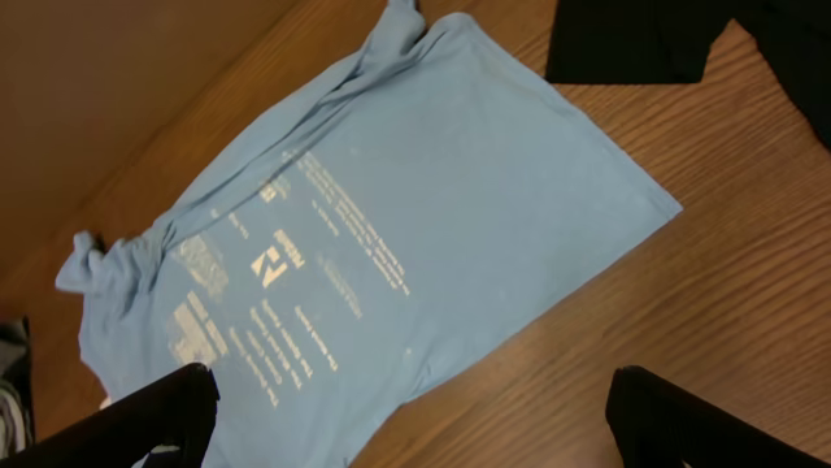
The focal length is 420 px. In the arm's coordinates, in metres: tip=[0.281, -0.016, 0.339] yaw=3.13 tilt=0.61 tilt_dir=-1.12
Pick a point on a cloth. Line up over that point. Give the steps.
Cloth: pixel (422, 199)
Where the gripper would land: (514, 303)
Error right in the image ≈ -0.099 m
Error up in the image ≈ 0.111 m
Image right, in the arm's axes = (cos(yaw), sin(yaw)) = (cos(3.13), sin(3.13)) = (-1.000, 0.012)
Image up, in the arm's axes = (-sin(yaw), cos(yaw)) = (-0.012, -1.000)
Move = error right * image right + error up * image up = -0.099 * (-1.000, 0.012) + 0.111 * (-0.012, -1.000) = (0.098, -0.112) m
Goal = tip + move = (0.281, -0.016) + (0.098, -0.112) = (0.379, -0.128) m
Distance to move = sqrt(0.098^2 + (-0.112)^2) = 0.149 m
Lined up to begin with (within 0.02 m)? 0.149 >= 0.02, so no
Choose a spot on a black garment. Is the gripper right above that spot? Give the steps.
Black garment: pixel (625, 40)
Where the gripper would land: (514, 303)
Error right in the image ≈ 0.113 m
Error up in the image ≈ 0.260 m
Image right, in the arm's axes = (cos(yaw), sin(yaw)) = (cos(3.13), sin(3.13)) = (-1.000, 0.012)
Image up, in the arm's axes = (-sin(yaw), cos(yaw)) = (-0.012, -1.000)
Move = error right * image right + error up * image up = 0.113 * (-1.000, 0.012) + 0.260 * (-0.012, -1.000) = (-0.116, -0.259) m
Goal = tip + move = (0.281, -0.016) + (-0.116, -0.259) = (0.165, -0.275) m
Distance to move = sqrt((-0.116)^2 + (-0.259)^2) = 0.284 m
Lined up (within 0.02 m)? 0.284 >= 0.02, so no
